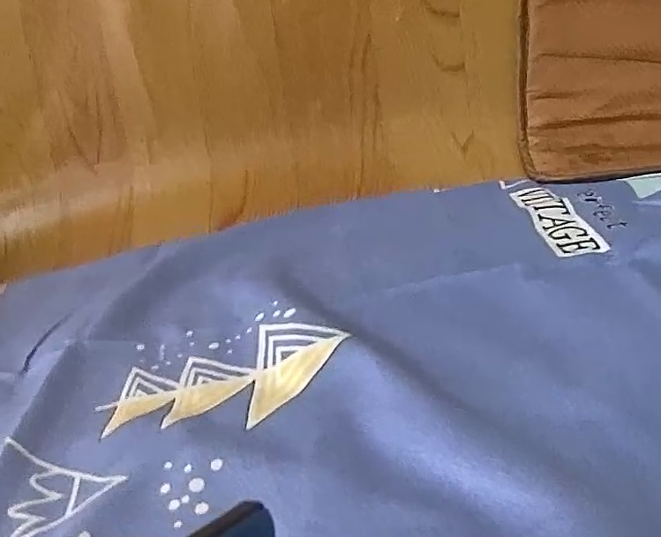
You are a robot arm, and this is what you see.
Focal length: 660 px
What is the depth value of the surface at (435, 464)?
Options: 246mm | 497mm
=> 246mm
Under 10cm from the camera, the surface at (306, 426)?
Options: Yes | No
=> No
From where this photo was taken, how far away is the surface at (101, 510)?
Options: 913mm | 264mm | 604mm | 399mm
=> 264mm
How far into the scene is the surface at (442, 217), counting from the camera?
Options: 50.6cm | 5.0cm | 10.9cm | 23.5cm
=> 50.6cm
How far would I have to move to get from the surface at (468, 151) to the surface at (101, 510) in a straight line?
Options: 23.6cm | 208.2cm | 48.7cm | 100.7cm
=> 48.7cm
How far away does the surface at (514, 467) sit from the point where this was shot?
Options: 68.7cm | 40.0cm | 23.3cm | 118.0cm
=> 23.3cm
